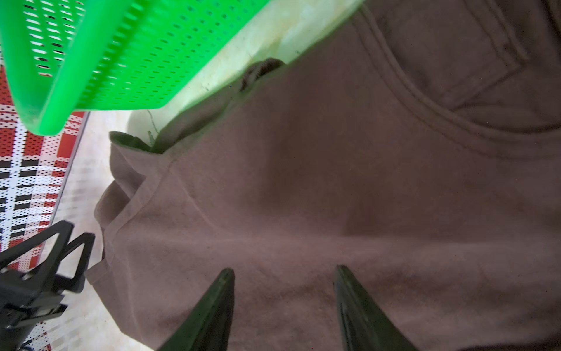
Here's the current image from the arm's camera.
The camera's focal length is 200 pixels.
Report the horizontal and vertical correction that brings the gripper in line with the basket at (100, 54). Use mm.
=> 106 millimeters left and 95 millimeters up.
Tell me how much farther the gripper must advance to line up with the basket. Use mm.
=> 67 millimeters.
